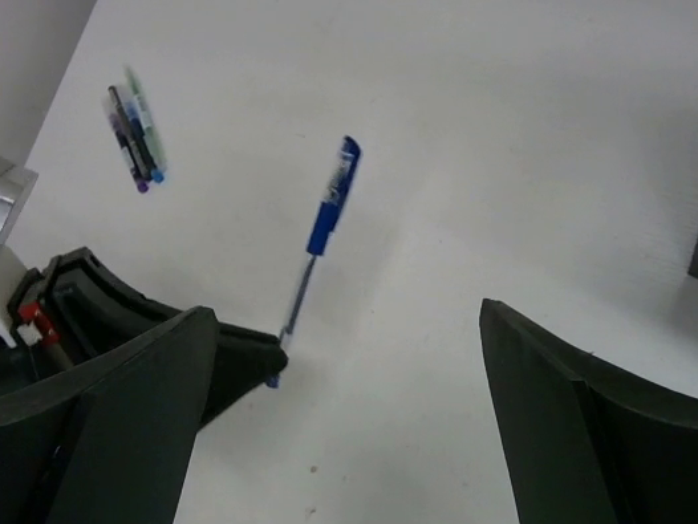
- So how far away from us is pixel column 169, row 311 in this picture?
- ~28.0cm
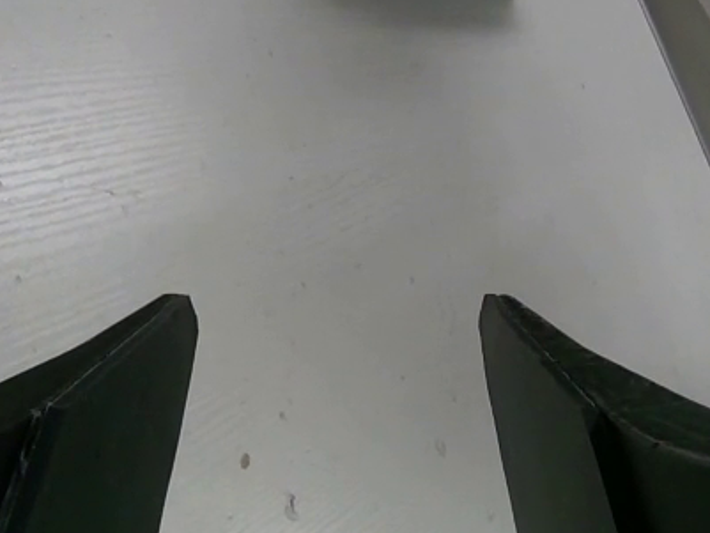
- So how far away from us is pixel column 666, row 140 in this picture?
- ~60.4cm
